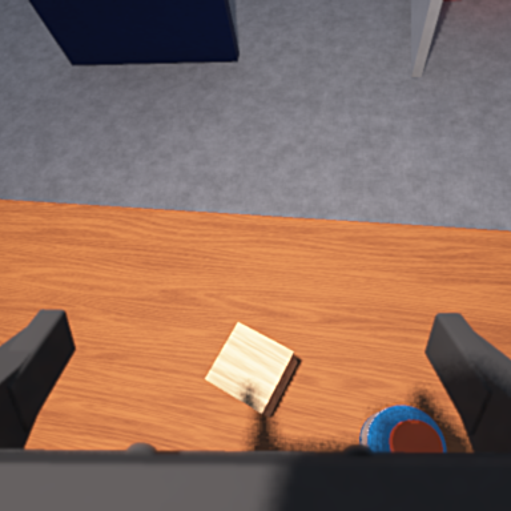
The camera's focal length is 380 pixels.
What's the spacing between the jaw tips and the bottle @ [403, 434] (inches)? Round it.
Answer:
7 inches
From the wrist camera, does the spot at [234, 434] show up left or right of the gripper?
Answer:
left
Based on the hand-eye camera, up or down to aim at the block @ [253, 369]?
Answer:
down
